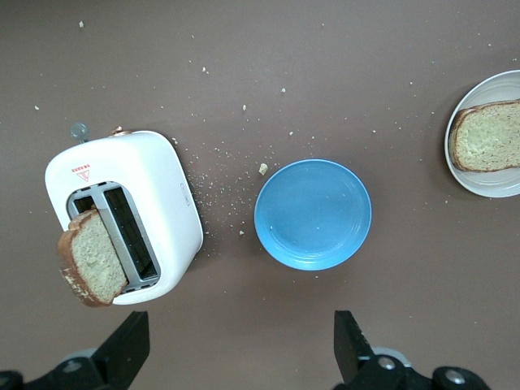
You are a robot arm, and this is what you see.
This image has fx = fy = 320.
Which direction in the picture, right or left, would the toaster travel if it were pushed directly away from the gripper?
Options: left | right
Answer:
left
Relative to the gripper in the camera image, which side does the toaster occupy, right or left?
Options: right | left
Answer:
left
